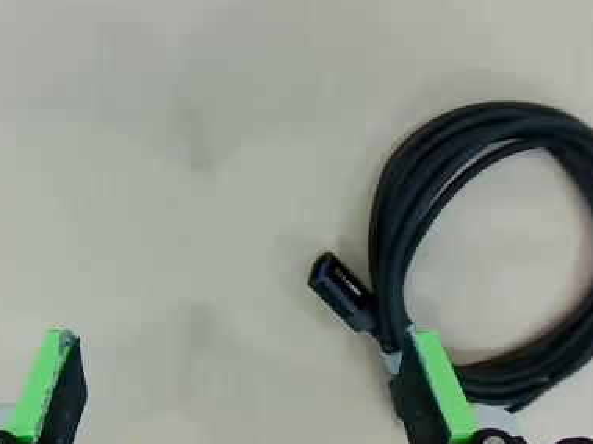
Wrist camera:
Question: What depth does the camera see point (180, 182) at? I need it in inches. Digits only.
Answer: 8

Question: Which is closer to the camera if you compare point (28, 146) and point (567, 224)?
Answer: point (28, 146)

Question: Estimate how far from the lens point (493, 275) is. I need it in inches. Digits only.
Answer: 9

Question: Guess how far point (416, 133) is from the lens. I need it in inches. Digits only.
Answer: 8

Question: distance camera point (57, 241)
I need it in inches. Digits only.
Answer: 8

